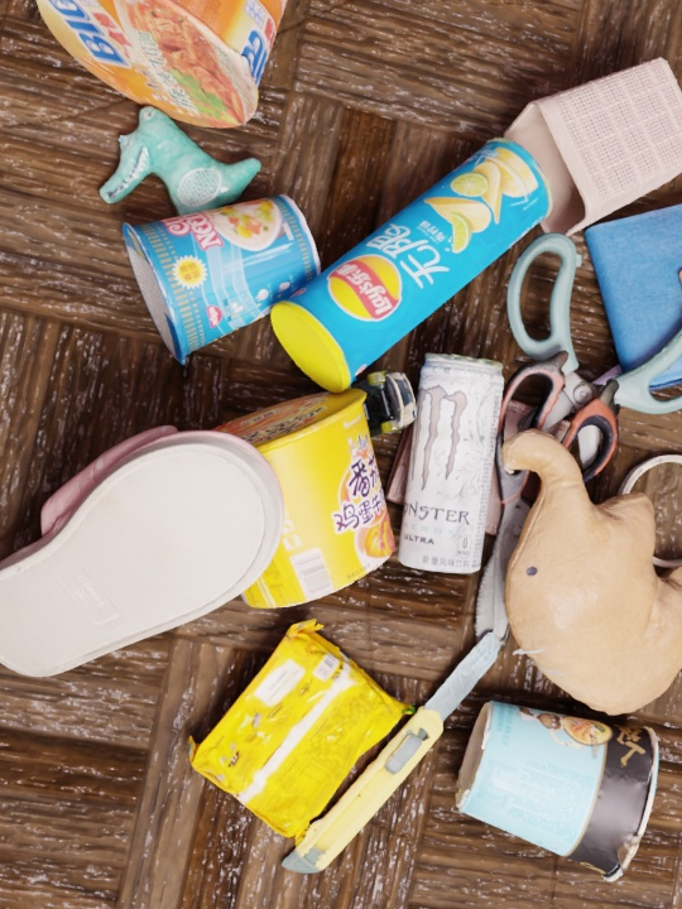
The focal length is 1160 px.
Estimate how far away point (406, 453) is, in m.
0.83
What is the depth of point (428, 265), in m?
0.76
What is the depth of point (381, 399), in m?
0.79
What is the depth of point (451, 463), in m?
0.77
